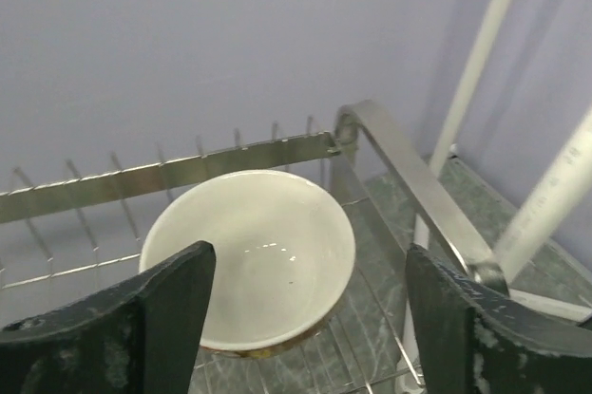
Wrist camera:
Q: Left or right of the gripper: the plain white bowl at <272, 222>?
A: Left.
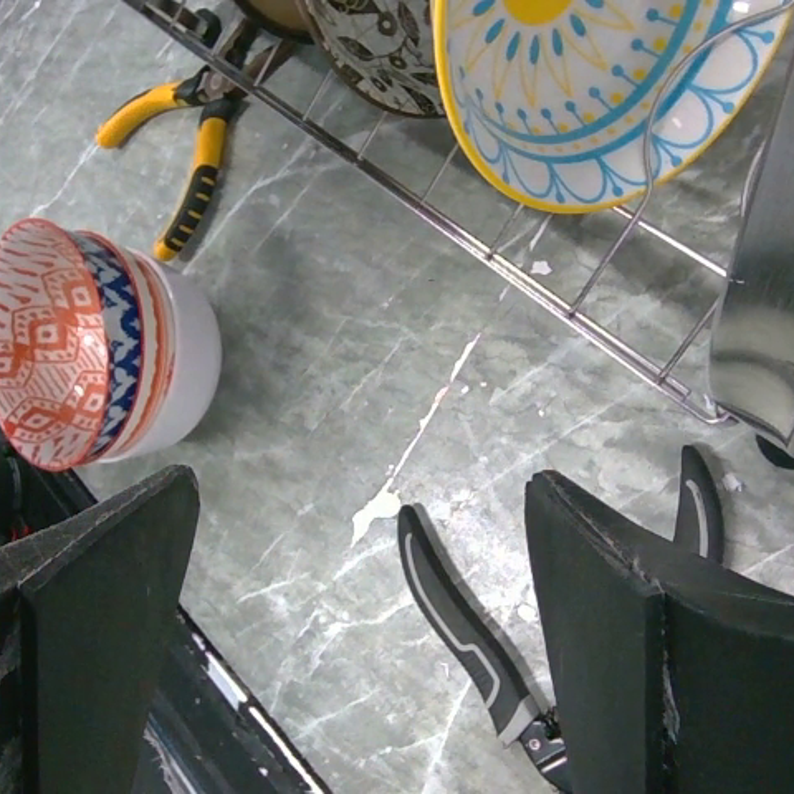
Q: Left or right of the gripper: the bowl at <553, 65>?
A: Right.
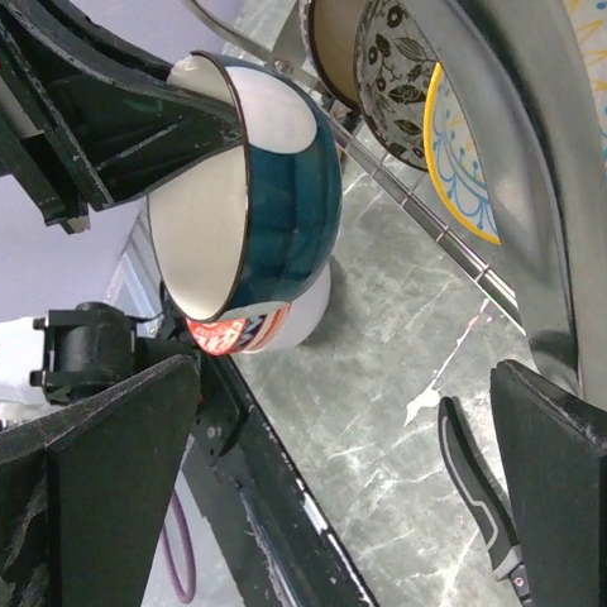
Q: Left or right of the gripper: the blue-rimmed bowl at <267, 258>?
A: Left.
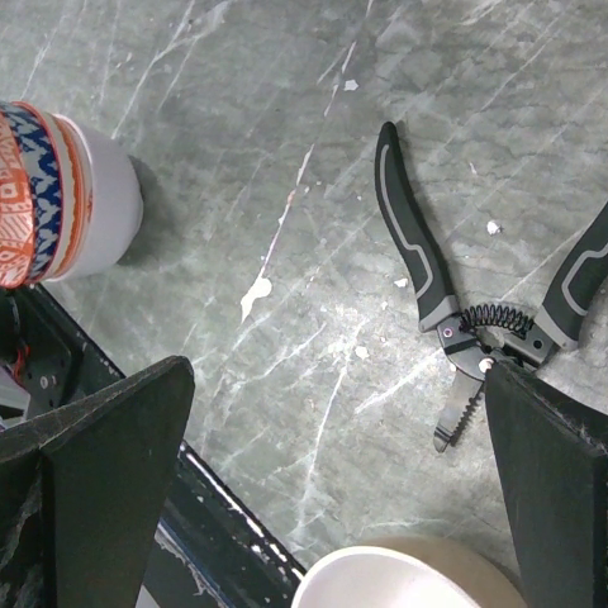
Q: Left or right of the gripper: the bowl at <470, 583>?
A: Right.
